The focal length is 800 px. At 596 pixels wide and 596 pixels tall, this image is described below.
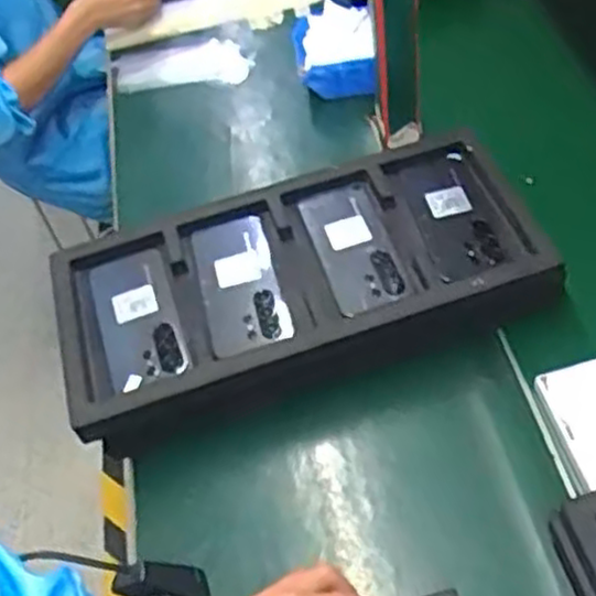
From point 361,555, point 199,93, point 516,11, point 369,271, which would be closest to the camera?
point 361,555

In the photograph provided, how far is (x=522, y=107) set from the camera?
1454 mm

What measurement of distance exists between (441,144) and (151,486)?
0.48 meters

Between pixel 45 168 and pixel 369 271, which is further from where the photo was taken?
pixel 45 168

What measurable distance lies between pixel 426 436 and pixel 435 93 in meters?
0.91

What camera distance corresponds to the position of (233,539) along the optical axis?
73.9 cm

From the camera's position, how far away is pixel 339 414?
81.7 centimetres

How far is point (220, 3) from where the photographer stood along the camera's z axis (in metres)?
1.32

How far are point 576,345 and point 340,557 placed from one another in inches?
12.18

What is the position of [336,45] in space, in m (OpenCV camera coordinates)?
(0.059, -0.388, 1.210)

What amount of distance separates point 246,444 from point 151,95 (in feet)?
2.01

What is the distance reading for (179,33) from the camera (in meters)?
1.32

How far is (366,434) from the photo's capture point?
2.643ft

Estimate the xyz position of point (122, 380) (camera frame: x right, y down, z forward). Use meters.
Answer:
(-0.163, 0.077, 0.768)

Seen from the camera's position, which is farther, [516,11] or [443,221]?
[516,11]

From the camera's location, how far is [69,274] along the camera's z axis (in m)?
0.87

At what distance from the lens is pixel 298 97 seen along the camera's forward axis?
1.13m

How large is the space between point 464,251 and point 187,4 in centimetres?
79.2

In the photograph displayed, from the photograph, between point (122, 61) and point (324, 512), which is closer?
point (324, 512)

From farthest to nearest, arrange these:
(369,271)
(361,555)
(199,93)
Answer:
1. (199,93)
2. (369,271)
3. (361,555)

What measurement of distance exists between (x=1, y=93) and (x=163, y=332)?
55.9cm

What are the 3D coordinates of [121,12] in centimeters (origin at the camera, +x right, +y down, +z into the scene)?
(-27.5, -44.6, 124.6)

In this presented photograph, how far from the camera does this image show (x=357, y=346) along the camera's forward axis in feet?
2.50
